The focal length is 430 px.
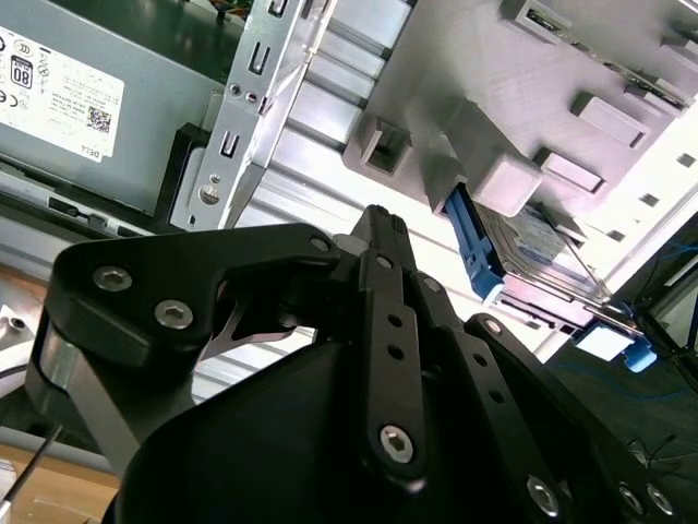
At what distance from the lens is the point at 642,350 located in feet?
0.817

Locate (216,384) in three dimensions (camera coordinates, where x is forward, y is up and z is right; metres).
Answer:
(0.512, -0.149, -0.156)

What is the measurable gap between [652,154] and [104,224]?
40.1cm

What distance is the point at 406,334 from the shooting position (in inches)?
3.62

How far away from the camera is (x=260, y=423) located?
0.217 ft

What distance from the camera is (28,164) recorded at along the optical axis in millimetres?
206

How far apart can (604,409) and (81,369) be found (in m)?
1.980

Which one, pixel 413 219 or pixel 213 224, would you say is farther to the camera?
pixel 413 219

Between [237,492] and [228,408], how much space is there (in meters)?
0.014

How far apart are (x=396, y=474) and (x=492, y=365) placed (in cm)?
4.4

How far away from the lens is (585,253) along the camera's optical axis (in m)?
0.402

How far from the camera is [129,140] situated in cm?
19.9

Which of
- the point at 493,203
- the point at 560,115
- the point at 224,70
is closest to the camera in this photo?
the point at 224,70

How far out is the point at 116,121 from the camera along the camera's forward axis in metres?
0.194

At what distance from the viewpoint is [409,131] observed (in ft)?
1.124

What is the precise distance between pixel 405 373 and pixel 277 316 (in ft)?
0.136

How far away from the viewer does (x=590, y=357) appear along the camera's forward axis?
1.528 metres

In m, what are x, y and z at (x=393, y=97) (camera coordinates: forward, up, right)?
(0.330, 0.124, 0.035)

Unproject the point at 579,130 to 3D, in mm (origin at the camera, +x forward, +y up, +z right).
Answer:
(334, 101, 181)

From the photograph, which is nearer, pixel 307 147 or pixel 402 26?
pixel 402 26

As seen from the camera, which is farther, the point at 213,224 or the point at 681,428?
the point at 681,428

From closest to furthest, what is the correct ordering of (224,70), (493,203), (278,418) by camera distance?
1. (278,418)
2. (224,70)
3. (493,203)

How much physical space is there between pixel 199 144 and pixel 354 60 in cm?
18.2
